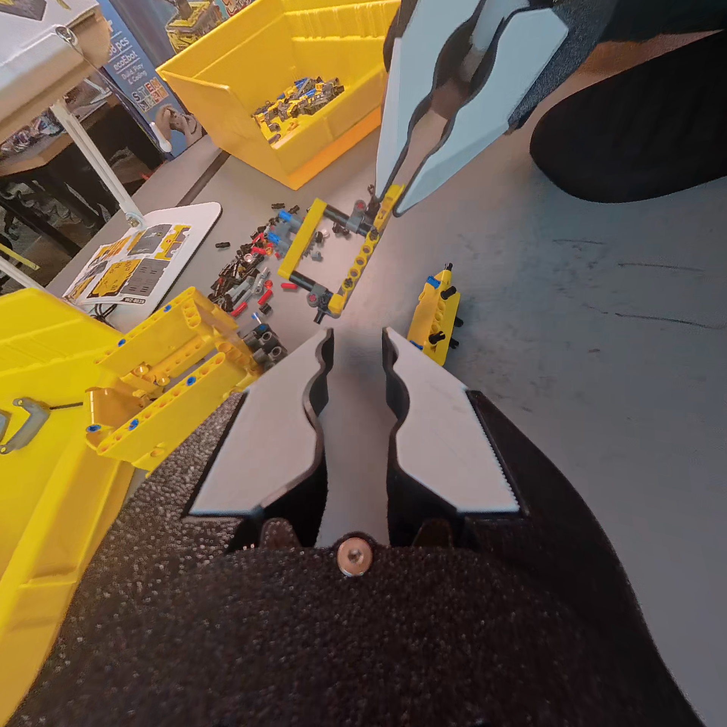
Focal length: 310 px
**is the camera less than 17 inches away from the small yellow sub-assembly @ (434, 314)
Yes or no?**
Yes

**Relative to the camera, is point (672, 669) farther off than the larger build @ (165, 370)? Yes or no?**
No

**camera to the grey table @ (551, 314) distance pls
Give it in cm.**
18.0 centimetres

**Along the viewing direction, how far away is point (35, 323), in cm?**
19.6 centimetres

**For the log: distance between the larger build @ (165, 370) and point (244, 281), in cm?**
12.1 centimetres

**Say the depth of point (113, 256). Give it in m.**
0.387 metres

